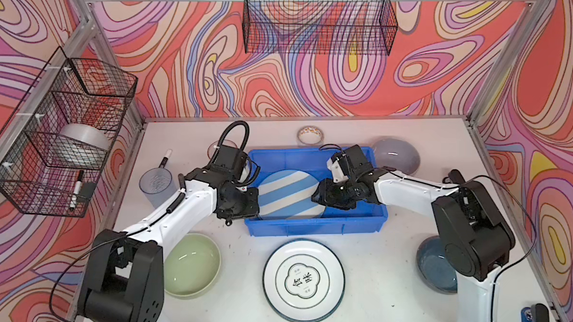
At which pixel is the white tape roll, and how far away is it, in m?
(75, 143), 0.708 m
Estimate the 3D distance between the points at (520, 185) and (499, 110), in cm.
25.8
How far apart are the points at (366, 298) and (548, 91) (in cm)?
71.1
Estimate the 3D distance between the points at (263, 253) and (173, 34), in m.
0.681
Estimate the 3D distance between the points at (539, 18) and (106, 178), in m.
1.331
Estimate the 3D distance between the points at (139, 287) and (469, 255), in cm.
46.9
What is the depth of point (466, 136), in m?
1.214
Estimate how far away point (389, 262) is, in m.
0.912
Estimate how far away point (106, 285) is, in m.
0.465
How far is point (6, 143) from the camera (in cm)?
66.9
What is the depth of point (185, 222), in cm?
55.4
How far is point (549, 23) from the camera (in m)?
0.938
